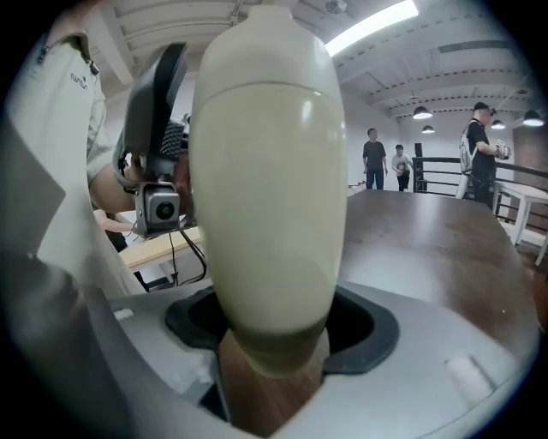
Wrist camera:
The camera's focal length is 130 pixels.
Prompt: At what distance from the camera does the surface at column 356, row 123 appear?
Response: 232.8 cm or so.

